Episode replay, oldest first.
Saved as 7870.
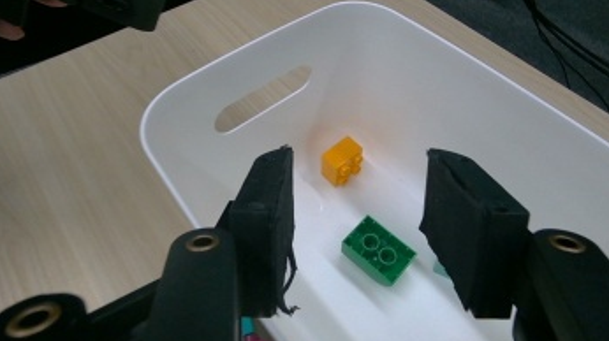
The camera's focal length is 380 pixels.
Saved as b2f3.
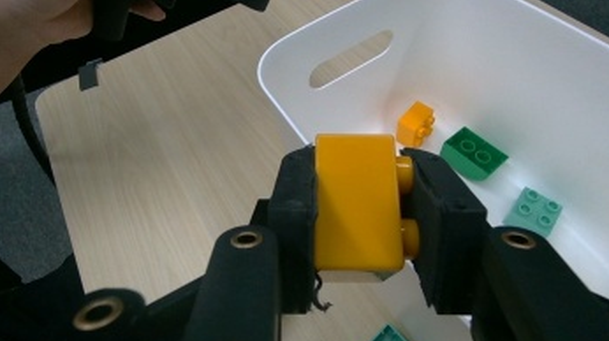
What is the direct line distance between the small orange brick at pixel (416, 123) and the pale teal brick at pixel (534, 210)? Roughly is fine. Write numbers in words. Five inches
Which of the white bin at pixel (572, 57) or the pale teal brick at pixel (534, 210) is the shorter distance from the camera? The white bin
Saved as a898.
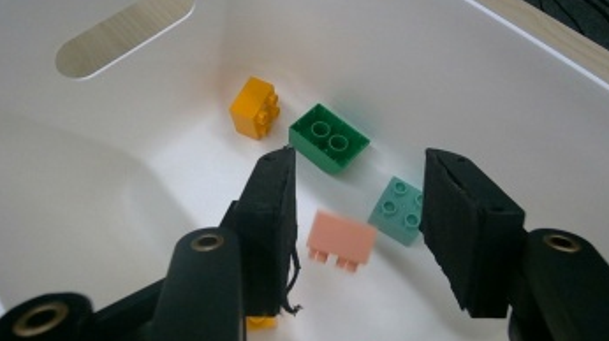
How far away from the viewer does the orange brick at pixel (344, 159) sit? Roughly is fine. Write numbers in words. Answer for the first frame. Thirteen inches
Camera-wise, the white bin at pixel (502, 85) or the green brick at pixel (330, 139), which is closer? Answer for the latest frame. The white bin
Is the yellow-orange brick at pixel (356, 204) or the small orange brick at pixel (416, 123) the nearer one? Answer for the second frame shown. The yellow-orange brick
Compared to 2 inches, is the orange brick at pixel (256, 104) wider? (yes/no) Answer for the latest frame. No
